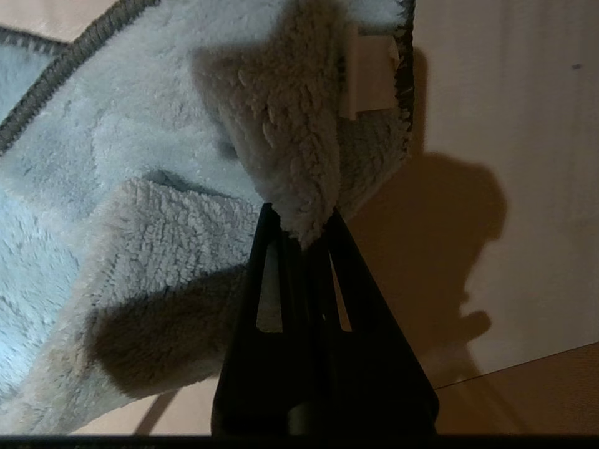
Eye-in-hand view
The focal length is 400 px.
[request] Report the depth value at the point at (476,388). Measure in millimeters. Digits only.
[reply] 212
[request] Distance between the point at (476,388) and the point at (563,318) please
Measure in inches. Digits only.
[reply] 2.3
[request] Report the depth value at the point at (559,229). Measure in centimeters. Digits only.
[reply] 20.5
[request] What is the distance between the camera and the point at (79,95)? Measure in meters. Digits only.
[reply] 0.141
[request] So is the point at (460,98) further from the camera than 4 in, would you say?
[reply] Yep.
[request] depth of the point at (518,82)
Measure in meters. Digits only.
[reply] 0.180
